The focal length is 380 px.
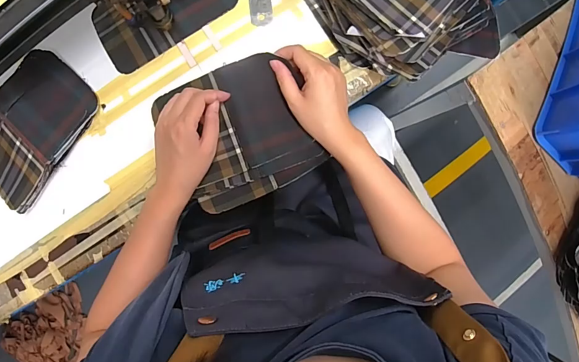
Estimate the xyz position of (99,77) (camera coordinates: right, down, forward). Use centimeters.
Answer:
(-25.9, -13.7, 46.0)

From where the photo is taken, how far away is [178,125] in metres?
0.41

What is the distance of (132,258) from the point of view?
0.42m

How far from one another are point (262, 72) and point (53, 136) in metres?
0.28

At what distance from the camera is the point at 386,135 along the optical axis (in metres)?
0.76

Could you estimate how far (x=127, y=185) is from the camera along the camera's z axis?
465 mm

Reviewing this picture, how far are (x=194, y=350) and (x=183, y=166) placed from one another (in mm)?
222

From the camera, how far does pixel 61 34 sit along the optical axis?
457 mm

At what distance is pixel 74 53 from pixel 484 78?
61.5 centimetres

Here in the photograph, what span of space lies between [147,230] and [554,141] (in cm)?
62.2

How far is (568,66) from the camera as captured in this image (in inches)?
20.17

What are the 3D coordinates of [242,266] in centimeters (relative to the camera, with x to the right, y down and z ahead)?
(-4.3, 8.3, 35.8)

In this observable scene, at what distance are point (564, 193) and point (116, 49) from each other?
0.75 m

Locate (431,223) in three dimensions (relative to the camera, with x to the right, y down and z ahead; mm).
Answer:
(174, 56, 446)

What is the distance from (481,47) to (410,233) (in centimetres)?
28.7

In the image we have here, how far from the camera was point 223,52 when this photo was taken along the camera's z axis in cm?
47.0

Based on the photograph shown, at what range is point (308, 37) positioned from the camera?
1.572ft

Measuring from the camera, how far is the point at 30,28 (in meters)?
0.31
